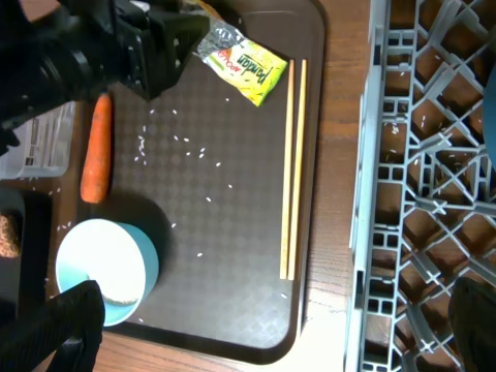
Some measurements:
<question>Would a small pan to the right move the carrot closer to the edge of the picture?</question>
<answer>yes</answer>
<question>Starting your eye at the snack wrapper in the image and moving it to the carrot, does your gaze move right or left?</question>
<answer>left</answer>
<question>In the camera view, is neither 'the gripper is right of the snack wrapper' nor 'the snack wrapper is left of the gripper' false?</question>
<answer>yes</answer>
